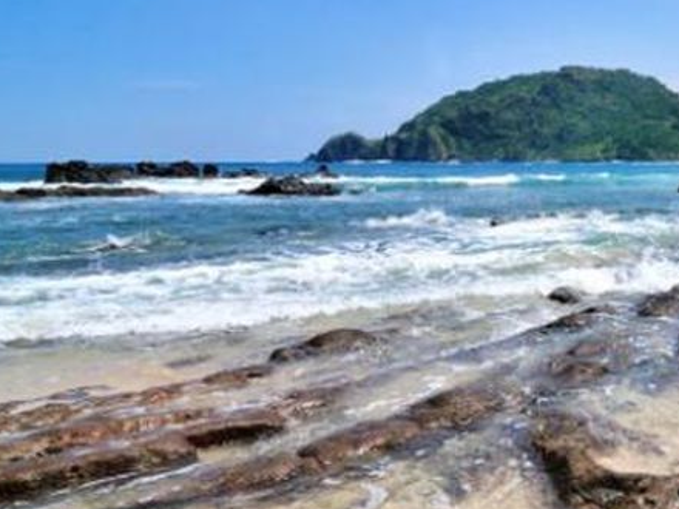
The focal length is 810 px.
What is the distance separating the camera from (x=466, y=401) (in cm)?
748

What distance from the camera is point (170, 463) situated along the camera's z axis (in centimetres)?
653

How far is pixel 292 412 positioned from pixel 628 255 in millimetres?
14124

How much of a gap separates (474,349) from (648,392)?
2.56 metres

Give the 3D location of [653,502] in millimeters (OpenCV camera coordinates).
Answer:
(1786, 1412, 4482)

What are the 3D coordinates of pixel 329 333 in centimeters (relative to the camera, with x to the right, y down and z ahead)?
(-12, 103, 1054)

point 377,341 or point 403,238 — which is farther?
point 403,238

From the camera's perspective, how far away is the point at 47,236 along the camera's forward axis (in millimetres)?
26799

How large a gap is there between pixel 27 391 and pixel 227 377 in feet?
7.18

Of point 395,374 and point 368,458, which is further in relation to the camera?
point 395,374

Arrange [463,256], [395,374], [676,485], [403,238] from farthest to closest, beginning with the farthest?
[403,238]
[463,256]
[395,374]
[676,485]

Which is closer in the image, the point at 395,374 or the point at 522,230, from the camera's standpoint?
the point at 395,374

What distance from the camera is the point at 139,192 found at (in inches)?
2164

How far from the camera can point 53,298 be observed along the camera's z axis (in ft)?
49.1

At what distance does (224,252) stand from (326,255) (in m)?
3.07

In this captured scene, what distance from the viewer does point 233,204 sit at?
4419cm

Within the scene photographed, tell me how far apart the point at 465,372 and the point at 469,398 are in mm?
1244

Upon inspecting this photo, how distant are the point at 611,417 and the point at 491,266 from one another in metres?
11.0

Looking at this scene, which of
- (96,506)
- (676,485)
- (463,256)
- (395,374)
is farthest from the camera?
(463,256)

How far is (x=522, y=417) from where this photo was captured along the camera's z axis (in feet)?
23.3

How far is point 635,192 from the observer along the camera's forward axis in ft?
170

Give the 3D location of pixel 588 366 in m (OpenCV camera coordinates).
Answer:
(2.71, 1.22, 8.63)

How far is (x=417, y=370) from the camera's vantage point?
29.4 feet
